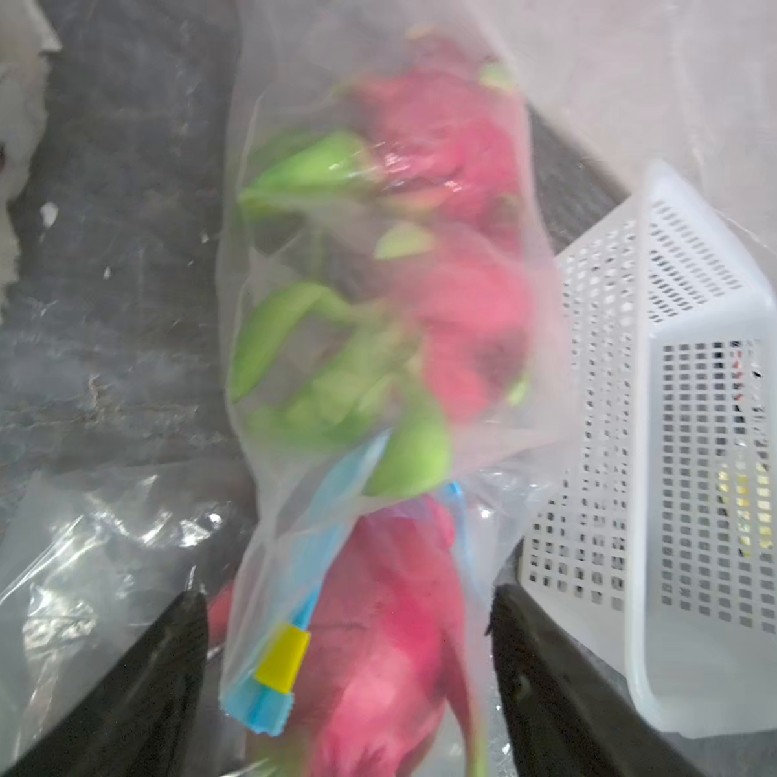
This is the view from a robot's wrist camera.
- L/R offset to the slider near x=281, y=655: 0.017 metres to the left
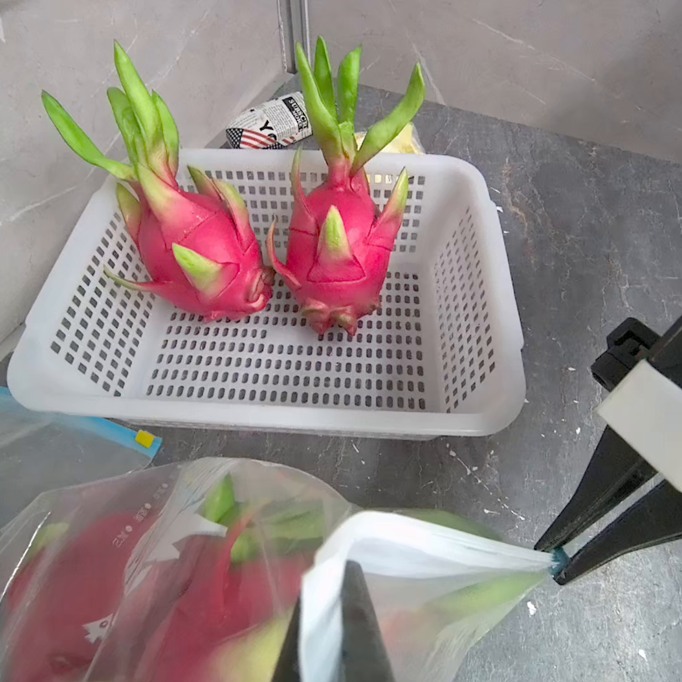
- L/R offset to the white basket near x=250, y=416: 0.051 metres to the left
